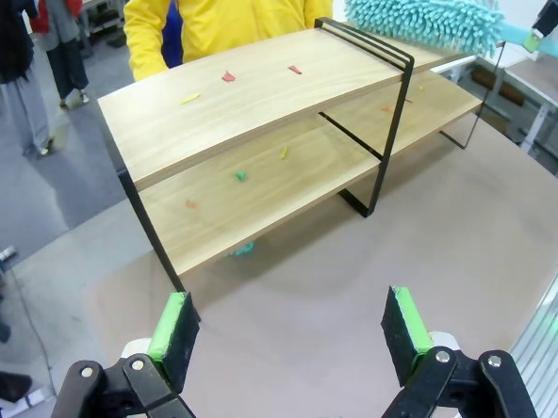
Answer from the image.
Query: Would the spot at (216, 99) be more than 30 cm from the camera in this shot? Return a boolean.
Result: true
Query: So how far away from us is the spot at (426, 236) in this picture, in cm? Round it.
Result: 68 cm
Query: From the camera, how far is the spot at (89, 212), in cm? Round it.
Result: 176 cm
